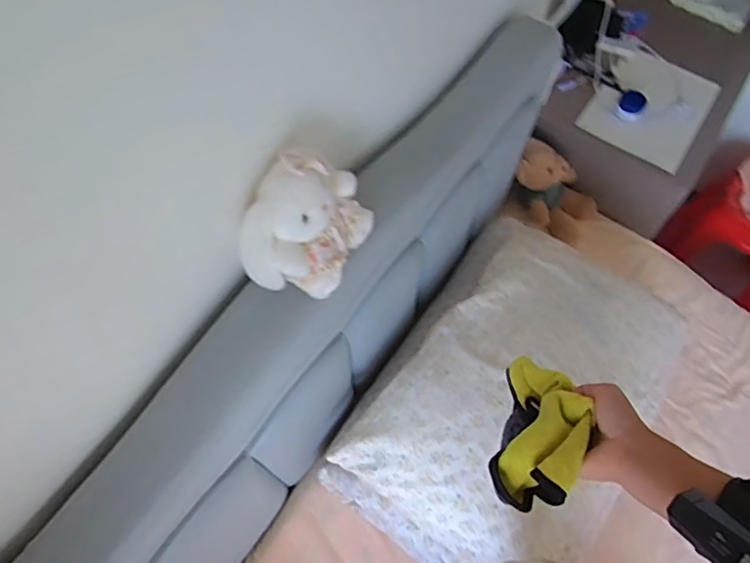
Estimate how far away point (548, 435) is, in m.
0.504
